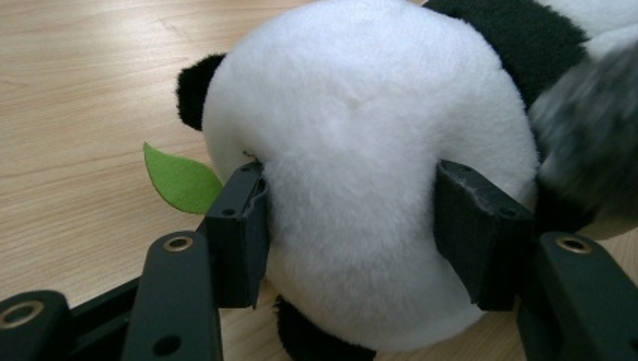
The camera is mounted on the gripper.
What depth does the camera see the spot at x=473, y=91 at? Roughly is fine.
9 cm.
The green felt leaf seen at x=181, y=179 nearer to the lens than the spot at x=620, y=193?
No.
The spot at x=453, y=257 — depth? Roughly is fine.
8 cm.
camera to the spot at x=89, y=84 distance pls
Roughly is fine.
19 cm.
